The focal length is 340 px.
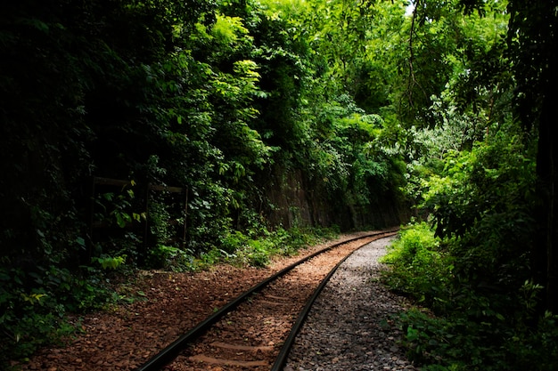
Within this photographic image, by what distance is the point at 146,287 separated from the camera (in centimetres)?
663

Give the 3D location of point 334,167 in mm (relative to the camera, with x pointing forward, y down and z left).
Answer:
(20859, -1090, -3407)

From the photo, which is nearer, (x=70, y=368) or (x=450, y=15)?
(x=70, y=368)

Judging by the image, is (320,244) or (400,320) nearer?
(400,320)

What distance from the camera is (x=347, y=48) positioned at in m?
8.18

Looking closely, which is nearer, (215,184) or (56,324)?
(56,324)

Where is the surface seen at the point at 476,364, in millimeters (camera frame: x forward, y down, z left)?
(3637, 1910, -2105)

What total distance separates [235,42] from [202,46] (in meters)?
1.51

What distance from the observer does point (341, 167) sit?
70.2 feet

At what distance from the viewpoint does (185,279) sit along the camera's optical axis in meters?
7.58

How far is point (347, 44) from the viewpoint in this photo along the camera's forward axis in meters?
8.15

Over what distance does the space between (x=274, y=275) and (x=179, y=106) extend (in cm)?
477

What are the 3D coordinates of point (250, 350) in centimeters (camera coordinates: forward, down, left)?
(439, 213, 36)

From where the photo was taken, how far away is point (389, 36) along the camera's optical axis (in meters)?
8.70

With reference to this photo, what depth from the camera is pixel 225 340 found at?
15.4ft

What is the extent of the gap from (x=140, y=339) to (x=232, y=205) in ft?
24.2

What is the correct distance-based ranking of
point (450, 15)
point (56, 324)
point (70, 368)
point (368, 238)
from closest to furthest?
point (70, 368), point (56, 324), point (450, 15), point (368, 238)

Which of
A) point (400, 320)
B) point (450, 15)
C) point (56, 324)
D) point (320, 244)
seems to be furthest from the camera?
point (320, 244)

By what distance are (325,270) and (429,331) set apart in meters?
5.08

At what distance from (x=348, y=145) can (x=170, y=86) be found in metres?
17.3

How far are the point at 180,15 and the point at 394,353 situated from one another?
7216 mm

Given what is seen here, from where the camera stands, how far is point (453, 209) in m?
4.52

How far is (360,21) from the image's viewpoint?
742cm
